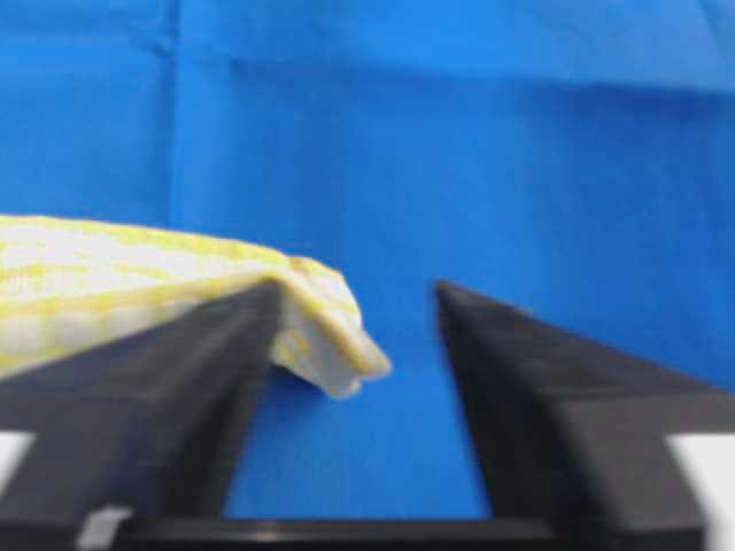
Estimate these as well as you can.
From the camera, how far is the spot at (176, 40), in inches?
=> Approx. 11.9 inches.
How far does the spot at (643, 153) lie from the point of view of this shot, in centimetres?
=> Approx. 33.1 centimetres.
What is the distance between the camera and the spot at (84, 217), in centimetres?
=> Approx. 26.0 centimetres.
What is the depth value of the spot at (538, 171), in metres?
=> Approx. 0.314 metres.
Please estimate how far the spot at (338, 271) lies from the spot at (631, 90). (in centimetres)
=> Approx. 17.8 centimetres.
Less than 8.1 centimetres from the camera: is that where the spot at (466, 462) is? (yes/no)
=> No.
